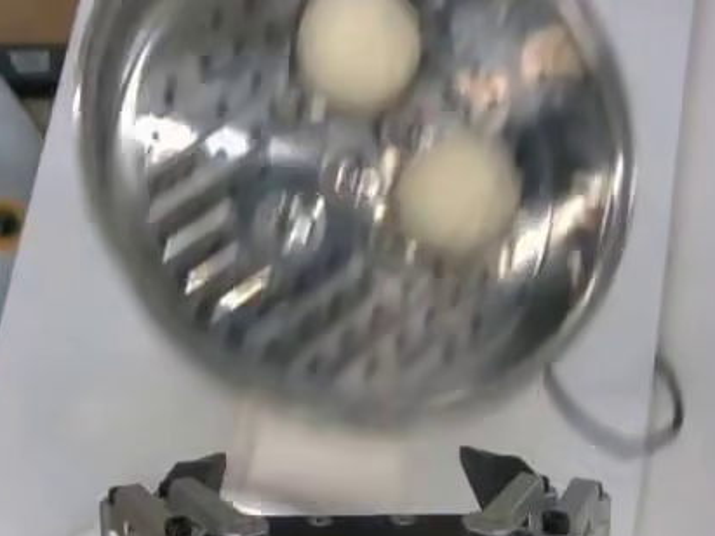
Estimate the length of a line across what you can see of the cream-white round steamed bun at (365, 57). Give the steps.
Actual size: about 7.2 cm
Edges: (298, 57), (420, 57)
Apparent size = 420 - 298 = 122 px
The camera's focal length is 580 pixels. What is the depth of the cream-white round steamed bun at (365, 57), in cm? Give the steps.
Distance from the camera = focal length * actual size / apparent size = 580 * 7.2 / 122 = 34.2 cm
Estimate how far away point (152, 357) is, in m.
0.471
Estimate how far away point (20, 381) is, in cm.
45.1
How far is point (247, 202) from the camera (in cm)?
34.6
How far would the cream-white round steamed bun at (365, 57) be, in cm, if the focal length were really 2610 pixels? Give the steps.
Distance from the camera = focal length * actual size / apparent size = 2610 * 7.2 / 122 = 154.0 cm
